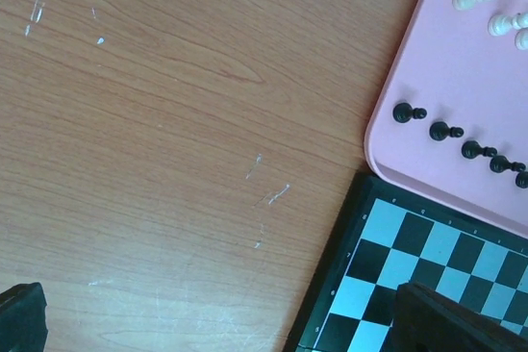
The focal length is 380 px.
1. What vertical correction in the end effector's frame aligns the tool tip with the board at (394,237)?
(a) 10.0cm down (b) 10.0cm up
a
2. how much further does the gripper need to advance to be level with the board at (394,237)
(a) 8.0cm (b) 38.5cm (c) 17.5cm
c
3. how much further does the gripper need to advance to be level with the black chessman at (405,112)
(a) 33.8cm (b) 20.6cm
b
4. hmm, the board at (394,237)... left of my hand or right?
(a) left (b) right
b
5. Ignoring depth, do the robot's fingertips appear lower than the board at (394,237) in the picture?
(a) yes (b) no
a
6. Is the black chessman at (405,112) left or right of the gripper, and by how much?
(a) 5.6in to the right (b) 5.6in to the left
a
